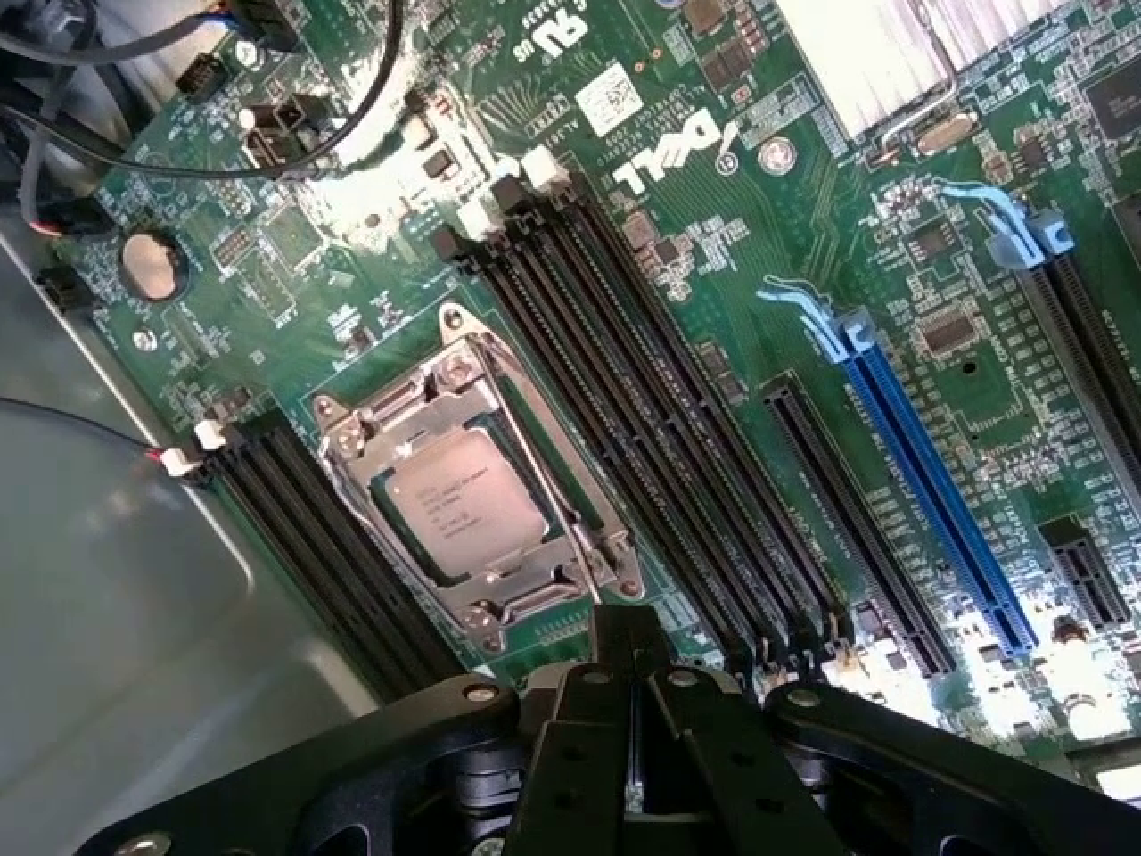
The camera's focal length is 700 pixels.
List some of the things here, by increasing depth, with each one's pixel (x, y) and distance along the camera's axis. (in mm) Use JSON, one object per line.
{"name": "silver heatsink", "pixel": [869, 57], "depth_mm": 145}
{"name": "black PCIe slot", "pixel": [1058, 291], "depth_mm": 149}
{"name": "green motherboard", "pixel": [988, 254], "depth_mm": 156}
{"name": "blue PCIe slot", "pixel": [870, 375], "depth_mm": 163}
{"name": "black RAM slot", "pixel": [1077, 557], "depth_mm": 168}
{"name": "black PCIe slot", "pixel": [913, 623], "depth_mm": 181}
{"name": "black PCIe slot", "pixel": [642, 380], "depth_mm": 185}
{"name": "black PCIe slot", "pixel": [738, 462], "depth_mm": 186}
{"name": "black RAM slot", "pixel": [512, 270], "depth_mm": 188}
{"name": "black PCIe slot", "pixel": [582, 375], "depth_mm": 190}
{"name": "black cable", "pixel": [61, 77], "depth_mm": 191}
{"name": "metal CPU socket", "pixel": [467, 477], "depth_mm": 208}
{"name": "black cable", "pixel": [132, 107], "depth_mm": 225}
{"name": "black PCIe slot", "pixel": [277, 484], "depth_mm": 238}

